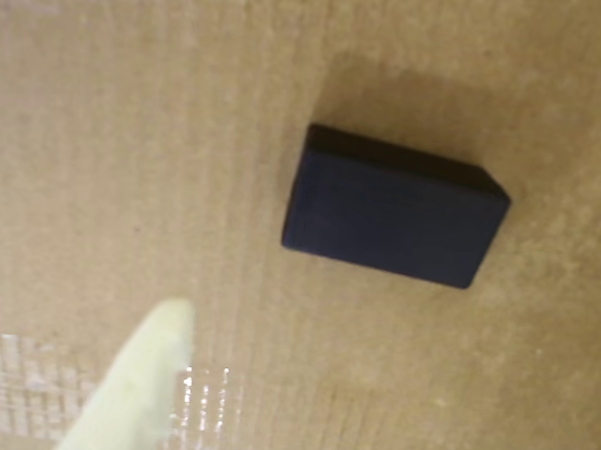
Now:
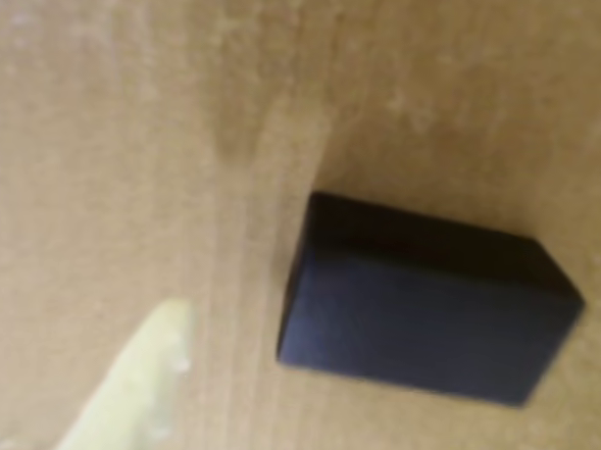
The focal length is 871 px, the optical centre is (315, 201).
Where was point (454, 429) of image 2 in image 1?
[419, 333]
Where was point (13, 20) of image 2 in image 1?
out of view
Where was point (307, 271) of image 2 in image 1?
[307, 174]
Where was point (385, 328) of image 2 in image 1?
[364, 223]
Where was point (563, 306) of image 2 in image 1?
[494, 205]
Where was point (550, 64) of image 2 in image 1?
[490, 25]
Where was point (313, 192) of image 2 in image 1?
[311, 124]
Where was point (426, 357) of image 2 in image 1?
[395, 249]
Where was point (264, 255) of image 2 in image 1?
[271, 177]
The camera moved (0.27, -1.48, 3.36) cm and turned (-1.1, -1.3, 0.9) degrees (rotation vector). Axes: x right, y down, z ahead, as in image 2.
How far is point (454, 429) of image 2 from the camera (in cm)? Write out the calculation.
Match in image 1: (419, 333)
Lens distortion: small
Corrected for the turn = (419, 333) rotated by (1.1, 1.3, -0.9) degrees = (441, 315)
Disparity in y = 315 − 429 = -114 px
Pixels from centre = 315 − 201 = 114 px
Depth = (focal length × move down − pixels from centre × move ahead) ÷ disparity = (871 × (-1.48) − 114 × 3.36) ÷ (-114) = (-1289.08 − 383.04) ÷ (-114) = -1672.12 ÷ (-114) = 14.7 cm
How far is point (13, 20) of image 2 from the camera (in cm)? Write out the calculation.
Match in image 1: out of view, so can't triangulate
Depth by eye ≈ 9.8 cm
